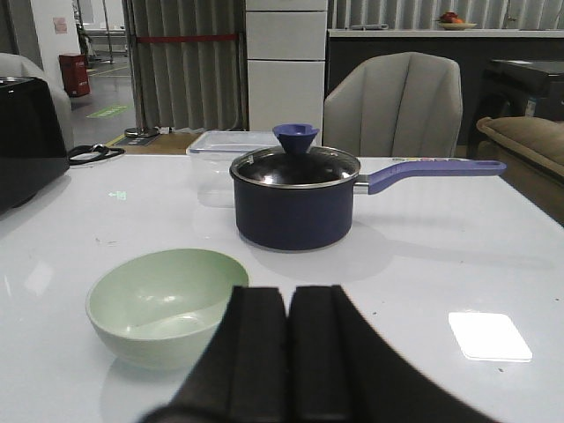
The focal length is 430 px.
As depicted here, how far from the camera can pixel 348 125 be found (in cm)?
160.2

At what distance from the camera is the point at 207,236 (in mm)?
585

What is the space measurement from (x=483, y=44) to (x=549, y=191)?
2.44 metres

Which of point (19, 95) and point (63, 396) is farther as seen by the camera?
point (19, 95)

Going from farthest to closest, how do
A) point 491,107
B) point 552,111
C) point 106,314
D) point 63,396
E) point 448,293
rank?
point 491,107
point 552,111
point 448,293
point 106,314
point 63,396

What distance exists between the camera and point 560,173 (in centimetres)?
120.1

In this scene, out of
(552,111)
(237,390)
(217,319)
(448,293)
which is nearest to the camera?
(237,390)

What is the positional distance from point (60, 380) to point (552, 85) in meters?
1.88

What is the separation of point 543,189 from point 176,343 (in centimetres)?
129.1

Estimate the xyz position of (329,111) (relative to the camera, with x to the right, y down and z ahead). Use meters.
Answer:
(0.182, -0.327, 1.580)

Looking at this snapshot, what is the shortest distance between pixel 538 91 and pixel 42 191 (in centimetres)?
174.5

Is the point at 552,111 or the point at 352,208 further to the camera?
the point at 552,111

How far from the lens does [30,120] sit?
0.68m

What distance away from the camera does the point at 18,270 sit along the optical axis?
1.659 ft

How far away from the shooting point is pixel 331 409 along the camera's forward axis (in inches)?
2.93

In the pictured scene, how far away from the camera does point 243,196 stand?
54.7 centimetres

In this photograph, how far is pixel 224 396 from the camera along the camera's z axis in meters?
0.07

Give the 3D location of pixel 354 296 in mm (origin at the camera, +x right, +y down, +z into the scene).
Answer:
(80, 100, 457)

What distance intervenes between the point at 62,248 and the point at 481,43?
3.48 m

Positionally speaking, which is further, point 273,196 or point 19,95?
point 19,95

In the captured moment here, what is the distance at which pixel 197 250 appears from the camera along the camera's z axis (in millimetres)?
439

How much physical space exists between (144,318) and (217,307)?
71mm

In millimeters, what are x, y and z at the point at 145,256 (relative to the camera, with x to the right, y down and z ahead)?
(-132, 54, 431)
